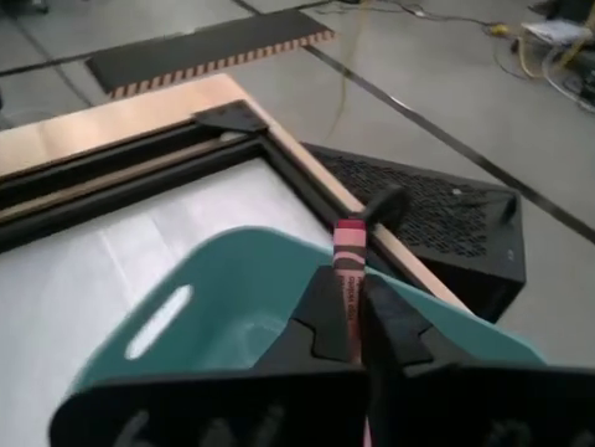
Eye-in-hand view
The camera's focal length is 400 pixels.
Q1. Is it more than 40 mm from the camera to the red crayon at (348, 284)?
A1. yes

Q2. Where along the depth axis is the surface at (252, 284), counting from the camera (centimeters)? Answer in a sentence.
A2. The surface at (252, 284) appears at a camera distance of 28.4 cm.

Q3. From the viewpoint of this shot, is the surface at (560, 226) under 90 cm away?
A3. no

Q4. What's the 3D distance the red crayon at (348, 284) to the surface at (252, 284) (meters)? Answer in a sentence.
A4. Taking depth into account, the red crayon at (348, 284) and the surface at (252, 284) are 0.195 m apart.

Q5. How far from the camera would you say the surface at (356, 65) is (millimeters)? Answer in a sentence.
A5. The camera is separated from the surface at (356, 65) by 2160 mm.

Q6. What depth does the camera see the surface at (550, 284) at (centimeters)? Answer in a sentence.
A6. The surface at (550, 284) appears at a camera distance of 116.1 cm.

